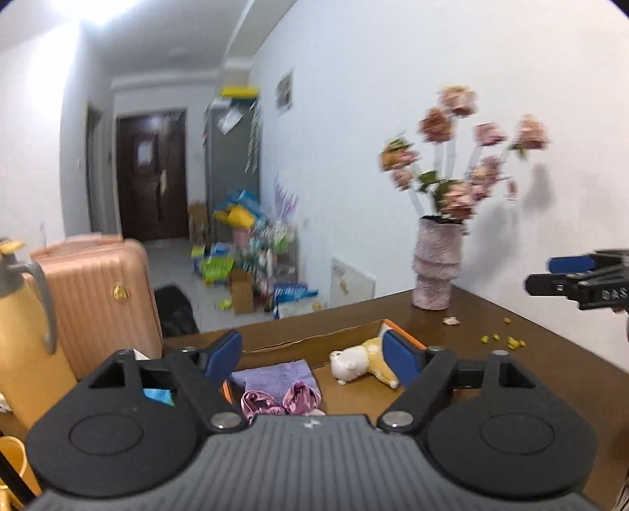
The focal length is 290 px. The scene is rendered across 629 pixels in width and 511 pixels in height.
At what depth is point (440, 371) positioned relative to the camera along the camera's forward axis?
8.1cm

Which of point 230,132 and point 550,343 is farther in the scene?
point 230,132

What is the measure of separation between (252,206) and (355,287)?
56.11 inches

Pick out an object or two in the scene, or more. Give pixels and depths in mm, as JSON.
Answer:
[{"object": "folded lilac cloth", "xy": [275, 377], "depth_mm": 438}, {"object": "pink suitcase", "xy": [98, 299], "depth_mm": 380}]

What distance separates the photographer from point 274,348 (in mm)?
479

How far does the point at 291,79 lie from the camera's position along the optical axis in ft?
6.278

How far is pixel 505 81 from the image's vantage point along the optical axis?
581 millimetres

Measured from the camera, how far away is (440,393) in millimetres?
71

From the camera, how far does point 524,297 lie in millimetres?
667

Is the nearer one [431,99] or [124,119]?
[431,99]

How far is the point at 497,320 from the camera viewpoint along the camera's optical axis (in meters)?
0.660

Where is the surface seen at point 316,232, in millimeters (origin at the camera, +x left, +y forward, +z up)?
(-21, 1888, 194)

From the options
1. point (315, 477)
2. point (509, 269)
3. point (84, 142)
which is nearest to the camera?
point (315, 477)

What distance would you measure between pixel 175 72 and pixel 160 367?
4676mm

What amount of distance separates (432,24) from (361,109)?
1.861 feet

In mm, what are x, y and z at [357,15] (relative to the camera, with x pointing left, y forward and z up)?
(-226, 1090, 1253)

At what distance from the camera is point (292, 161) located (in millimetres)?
2112

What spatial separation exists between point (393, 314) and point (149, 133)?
449.0 cm
